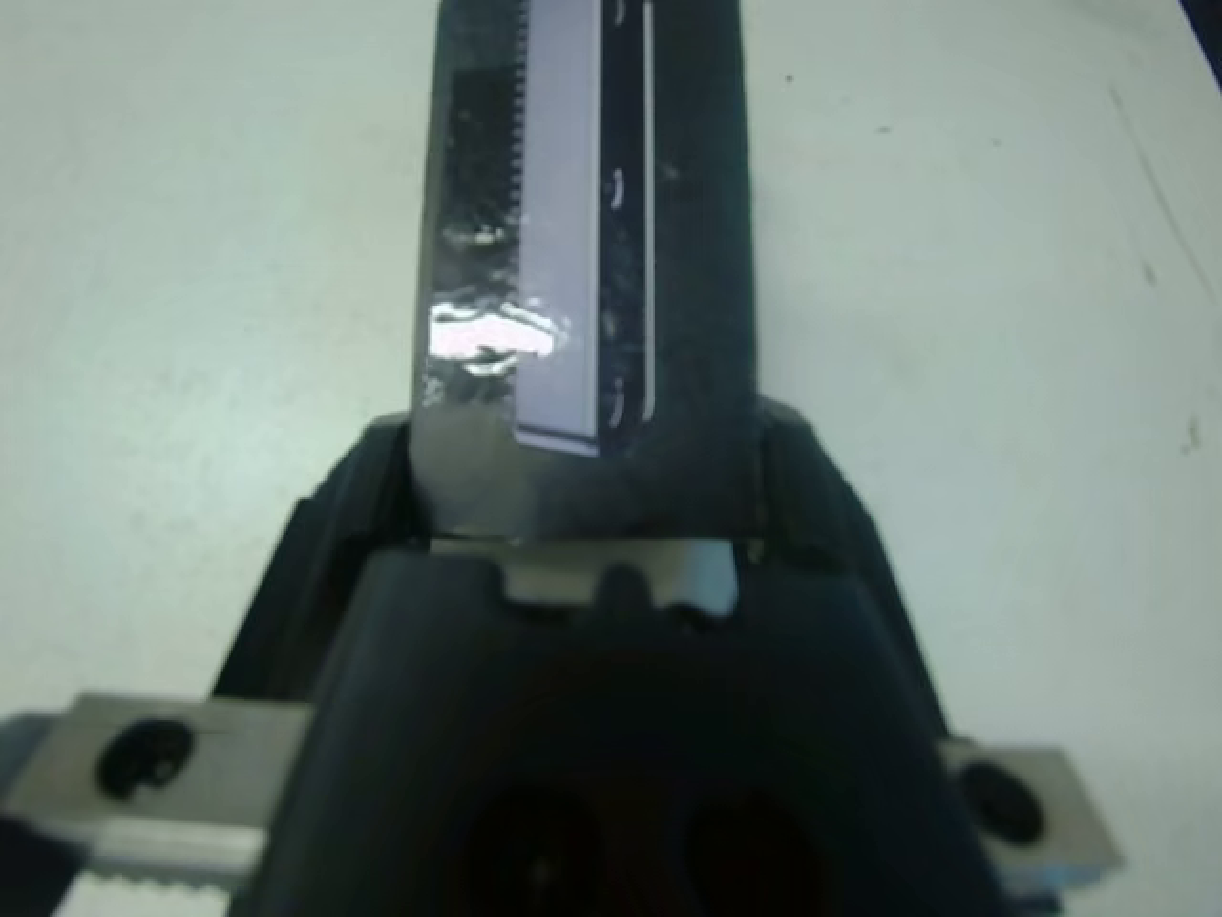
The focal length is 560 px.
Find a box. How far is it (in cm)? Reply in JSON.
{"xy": [583, 400], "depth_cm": 9.1}
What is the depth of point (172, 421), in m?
0.110
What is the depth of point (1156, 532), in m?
0.132
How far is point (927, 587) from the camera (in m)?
0.120
